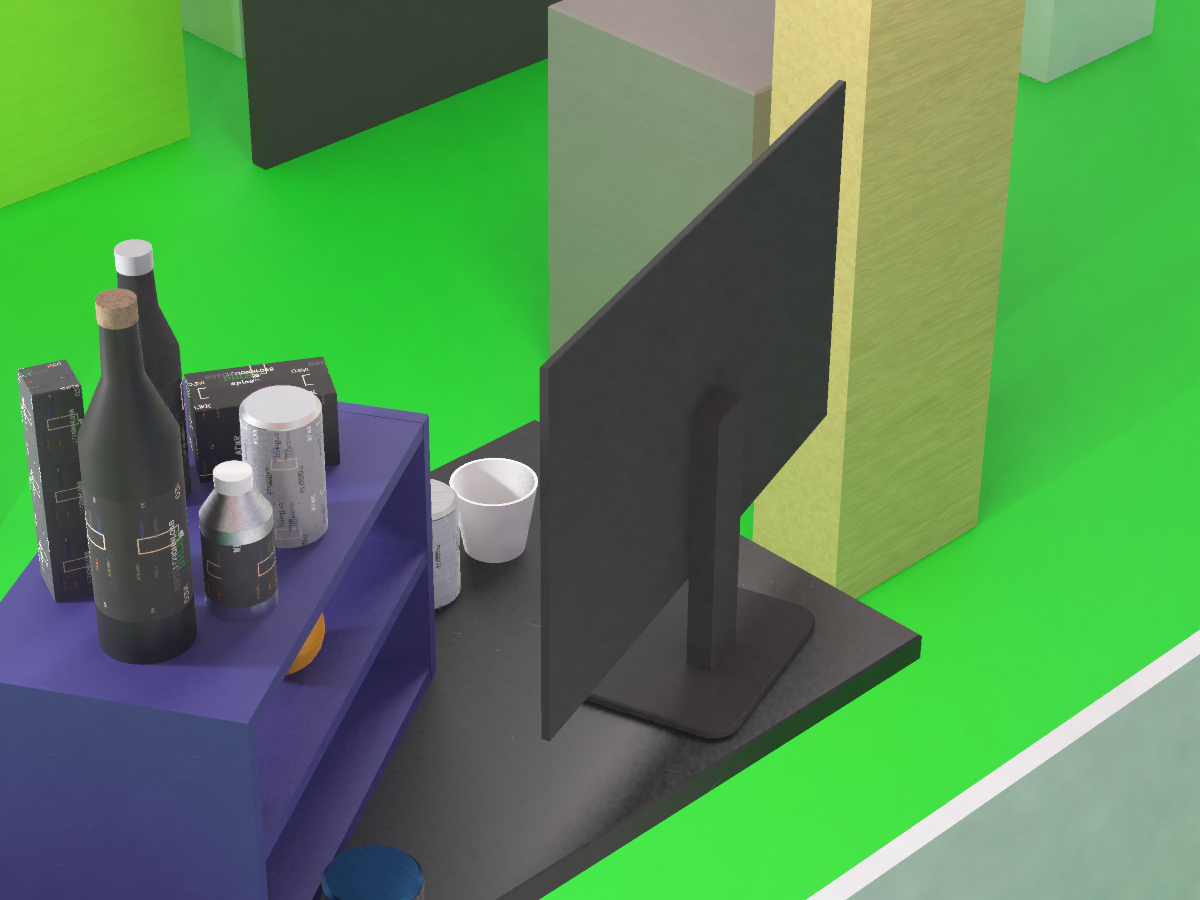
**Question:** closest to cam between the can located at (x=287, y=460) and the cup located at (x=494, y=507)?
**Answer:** The can.

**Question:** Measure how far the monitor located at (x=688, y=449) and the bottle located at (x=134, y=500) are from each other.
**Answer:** 1.9 feet.

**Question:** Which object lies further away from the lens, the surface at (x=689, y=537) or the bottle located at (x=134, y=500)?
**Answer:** The surface at (x=689, y=537).

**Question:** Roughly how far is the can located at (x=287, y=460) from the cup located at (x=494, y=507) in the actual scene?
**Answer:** 1.7 feet.

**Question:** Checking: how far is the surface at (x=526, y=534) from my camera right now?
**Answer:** 9.2 feet.

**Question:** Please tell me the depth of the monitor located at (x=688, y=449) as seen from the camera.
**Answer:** 8.3 feet.

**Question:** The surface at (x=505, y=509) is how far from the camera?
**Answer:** 9.1 feet.

